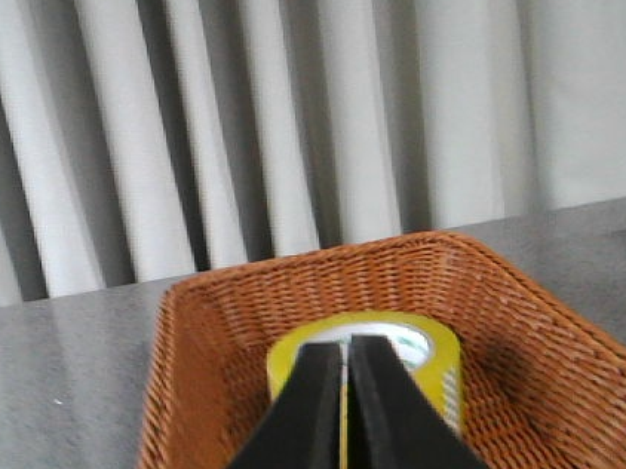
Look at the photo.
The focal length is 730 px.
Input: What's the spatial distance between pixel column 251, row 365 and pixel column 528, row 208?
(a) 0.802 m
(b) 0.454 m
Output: (b)
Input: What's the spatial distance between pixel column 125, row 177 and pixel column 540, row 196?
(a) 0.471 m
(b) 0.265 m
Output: (a)
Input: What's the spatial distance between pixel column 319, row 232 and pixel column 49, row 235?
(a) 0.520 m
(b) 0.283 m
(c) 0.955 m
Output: (b)
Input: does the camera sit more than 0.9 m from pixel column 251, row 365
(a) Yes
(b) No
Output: (b)
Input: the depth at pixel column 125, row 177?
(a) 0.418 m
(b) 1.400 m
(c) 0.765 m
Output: (c)
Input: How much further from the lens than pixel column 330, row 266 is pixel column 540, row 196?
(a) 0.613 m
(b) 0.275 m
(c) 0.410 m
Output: (b)
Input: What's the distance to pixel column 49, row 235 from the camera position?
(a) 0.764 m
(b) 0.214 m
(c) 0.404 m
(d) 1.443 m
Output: (a)
